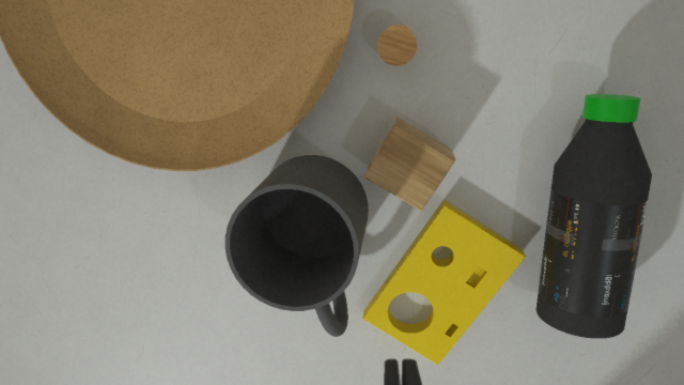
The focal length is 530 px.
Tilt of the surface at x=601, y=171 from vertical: 57°
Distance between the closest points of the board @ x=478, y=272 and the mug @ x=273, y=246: 2.2 cm
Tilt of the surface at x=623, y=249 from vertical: 68°
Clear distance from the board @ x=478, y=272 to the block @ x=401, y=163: 1.4 cm
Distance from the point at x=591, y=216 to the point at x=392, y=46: 15.7 cm
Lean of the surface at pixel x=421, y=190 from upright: 90°
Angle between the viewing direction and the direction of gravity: 18°
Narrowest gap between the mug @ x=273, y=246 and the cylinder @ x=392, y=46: 7.7 cm
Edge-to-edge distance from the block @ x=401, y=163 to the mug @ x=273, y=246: 1.1 cm
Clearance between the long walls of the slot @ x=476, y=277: 0.8 cm
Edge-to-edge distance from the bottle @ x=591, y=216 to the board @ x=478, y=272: 1.1 cm
